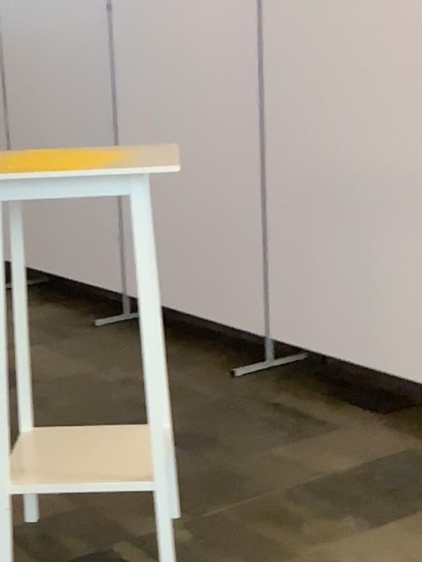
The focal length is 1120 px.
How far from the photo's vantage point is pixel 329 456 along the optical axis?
3.98 m

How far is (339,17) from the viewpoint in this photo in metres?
4.39

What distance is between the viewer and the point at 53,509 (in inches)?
142

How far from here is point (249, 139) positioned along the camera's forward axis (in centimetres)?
490

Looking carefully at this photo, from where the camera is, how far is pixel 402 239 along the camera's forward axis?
14.2 feet

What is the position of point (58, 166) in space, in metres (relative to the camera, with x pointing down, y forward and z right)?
(-0.31, 3.02, -0.41)

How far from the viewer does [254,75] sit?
481 cm

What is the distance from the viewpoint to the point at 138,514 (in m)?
3.49

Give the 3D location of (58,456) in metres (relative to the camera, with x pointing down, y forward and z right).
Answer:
(0.49, 3.12, -0.43)

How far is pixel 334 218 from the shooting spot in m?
4.60

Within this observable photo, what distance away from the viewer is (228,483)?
3.80m
